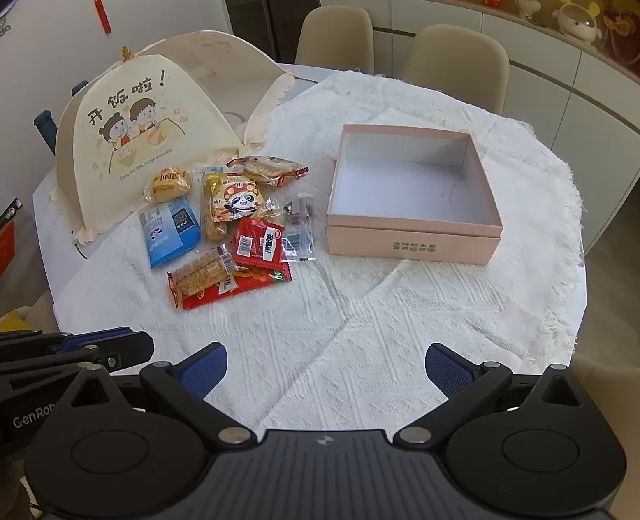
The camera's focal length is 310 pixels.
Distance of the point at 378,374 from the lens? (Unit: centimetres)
28.9
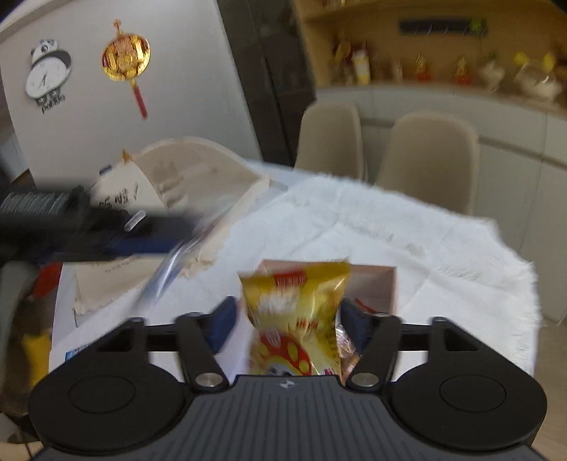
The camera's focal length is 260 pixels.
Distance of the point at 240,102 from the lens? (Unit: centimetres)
199.2
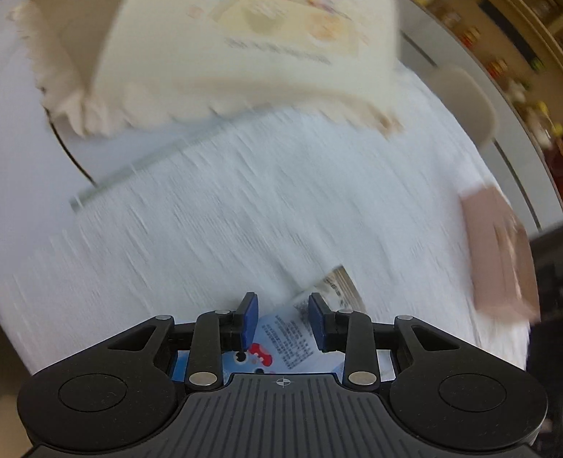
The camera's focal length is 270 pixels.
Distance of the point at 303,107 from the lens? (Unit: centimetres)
27.4
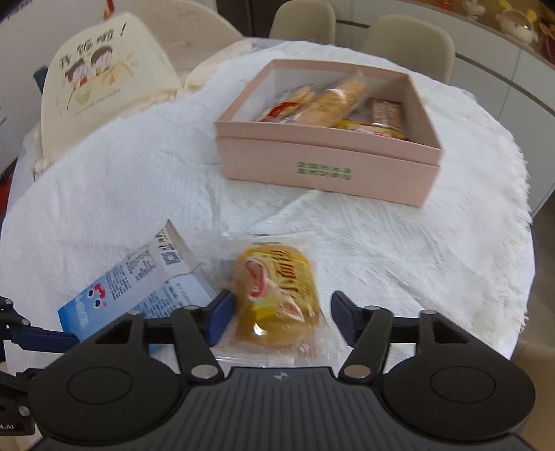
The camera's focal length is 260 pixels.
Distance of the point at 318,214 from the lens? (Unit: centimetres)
22.5
